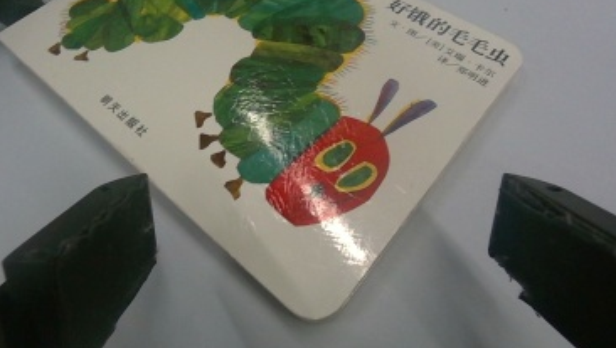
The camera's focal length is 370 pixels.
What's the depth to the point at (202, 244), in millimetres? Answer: 112 millimeters.
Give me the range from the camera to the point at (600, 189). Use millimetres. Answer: 125 millimeters.
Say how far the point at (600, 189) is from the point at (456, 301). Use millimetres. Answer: 64 millimeters.
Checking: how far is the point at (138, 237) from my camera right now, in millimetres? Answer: 76 millimeters.
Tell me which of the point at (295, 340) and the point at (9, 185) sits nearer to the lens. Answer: The point at (295, 340).
